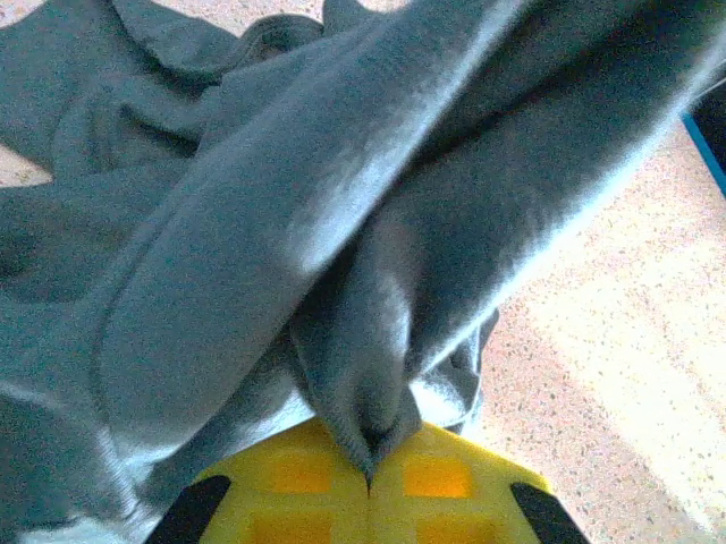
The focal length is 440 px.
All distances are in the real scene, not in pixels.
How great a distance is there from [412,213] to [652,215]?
41.1 cm

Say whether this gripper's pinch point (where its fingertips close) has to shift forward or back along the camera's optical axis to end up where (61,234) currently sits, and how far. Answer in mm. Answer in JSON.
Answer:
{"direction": "forward", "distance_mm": 70}

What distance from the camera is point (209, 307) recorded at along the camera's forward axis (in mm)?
79

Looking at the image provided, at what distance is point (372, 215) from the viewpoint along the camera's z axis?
72 mm

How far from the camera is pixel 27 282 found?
15.9 cm

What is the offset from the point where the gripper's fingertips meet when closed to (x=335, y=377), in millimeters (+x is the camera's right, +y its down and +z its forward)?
(-6, -17, -22)

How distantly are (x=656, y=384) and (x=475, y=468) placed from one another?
1.074 feet

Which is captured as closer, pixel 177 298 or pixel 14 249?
pixel 177 298

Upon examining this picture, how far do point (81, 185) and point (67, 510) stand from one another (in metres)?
0.115

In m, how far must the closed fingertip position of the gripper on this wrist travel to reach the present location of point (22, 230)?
0.152

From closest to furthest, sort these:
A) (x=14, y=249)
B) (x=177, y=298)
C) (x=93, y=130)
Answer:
(x=177, y=298) < (x=14, y=249) < (x=93, y=130)

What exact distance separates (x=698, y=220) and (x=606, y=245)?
5.83 inches

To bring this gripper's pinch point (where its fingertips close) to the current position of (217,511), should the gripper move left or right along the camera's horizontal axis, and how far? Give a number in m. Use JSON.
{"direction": "left", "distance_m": 0.020}

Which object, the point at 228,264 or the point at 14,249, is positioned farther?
the point at 14,249

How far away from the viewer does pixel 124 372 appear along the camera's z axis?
0.302 ft

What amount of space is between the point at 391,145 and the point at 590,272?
12.55 inches

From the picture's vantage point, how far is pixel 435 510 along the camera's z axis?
0.058 m

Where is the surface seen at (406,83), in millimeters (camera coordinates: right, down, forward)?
(6, -26, 60)

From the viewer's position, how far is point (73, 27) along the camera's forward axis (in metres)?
0.216

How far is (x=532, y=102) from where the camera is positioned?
0.064 meters

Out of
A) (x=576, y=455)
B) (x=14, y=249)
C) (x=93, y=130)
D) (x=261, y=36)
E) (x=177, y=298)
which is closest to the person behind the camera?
(x=177, y=298)

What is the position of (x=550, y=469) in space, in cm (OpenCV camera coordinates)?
(11.2, 11.8, 26.0)

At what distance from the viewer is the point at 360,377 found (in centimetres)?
7.0

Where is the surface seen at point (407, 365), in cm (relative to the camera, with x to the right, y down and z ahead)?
(0.7, 1.6, 7.3)

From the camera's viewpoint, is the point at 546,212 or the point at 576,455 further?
the point at 576,455

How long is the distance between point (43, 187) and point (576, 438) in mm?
309

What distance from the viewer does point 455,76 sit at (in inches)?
2.37
